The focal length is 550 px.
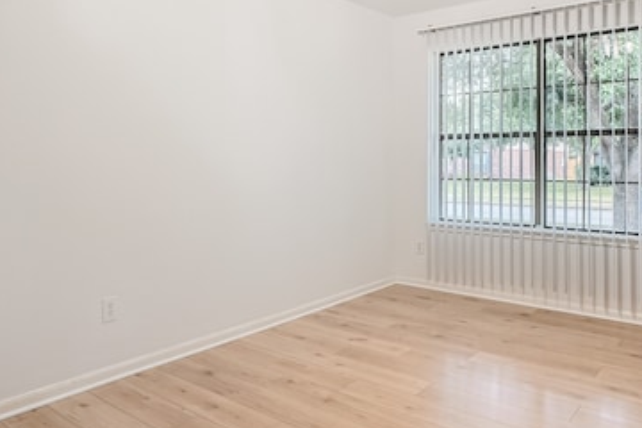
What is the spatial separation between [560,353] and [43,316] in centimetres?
280

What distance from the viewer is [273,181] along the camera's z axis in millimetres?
3834

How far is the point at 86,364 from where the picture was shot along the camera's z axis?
9.44ft

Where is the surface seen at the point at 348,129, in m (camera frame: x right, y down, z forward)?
(0.23, -0.72, 4.51)

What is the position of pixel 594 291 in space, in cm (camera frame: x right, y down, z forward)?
(196, 54, 403)

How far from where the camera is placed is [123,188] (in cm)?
295

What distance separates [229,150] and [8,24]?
56.3 inches

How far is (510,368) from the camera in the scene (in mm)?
3101

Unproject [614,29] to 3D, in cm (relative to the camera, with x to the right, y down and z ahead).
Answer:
(207, -130, 372)

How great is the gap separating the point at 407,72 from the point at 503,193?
4.53 feet

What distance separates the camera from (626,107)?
12.1 feet

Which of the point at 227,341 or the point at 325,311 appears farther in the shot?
the point at 325,311

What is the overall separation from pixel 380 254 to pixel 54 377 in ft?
9.43

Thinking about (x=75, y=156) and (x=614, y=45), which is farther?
(x=614, y=45)

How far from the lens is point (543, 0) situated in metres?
4.02

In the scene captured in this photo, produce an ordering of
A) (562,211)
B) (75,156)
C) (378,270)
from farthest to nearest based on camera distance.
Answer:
(378,270) > (562,211) > (75,156)

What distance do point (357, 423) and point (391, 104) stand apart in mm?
3162

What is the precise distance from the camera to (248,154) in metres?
3.63

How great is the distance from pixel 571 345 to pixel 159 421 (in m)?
2.41

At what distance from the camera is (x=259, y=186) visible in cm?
373

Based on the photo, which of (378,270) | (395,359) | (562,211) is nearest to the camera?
(395,359)

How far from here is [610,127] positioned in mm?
3796

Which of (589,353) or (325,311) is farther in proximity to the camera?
(325,311)
